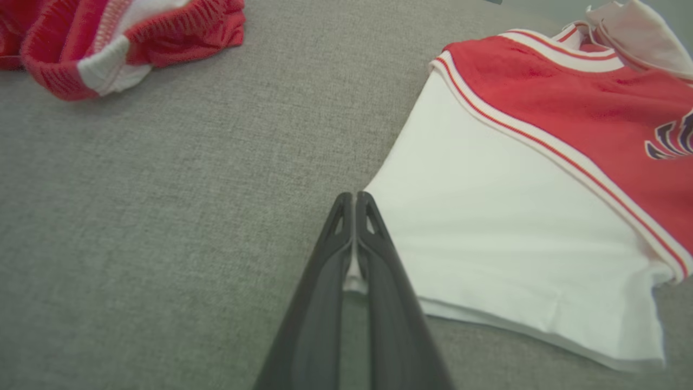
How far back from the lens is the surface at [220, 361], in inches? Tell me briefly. The depth of the surface at [220, 361] is 3.3 inches.
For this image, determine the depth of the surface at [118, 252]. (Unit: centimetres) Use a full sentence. Seen from the camera, the surface at [118, 252] lies at a depth of 9.3 centimetres.
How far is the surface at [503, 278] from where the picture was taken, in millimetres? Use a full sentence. The camera sees the surface at [503, 278] at a depth of 113 millimetres.
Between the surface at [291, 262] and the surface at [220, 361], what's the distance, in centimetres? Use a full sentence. The actual distance between the surface at [291, 262] and the surface at [220, 361] is close to 3.9 centimetres.
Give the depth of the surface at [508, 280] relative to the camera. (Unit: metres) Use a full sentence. The surface at [508, 280] appears at a camera distance of 0.113 metres.
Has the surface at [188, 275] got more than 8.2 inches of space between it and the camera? No.
